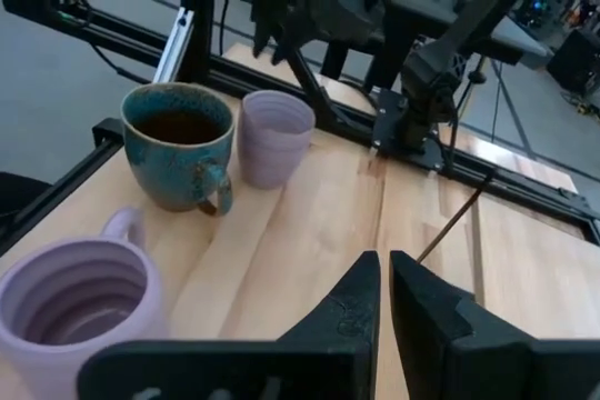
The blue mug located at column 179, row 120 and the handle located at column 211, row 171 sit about 10.3 cm from each other.
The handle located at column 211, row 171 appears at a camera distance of 32.1 cm.
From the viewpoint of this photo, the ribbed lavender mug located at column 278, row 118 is 43.1 cm away.
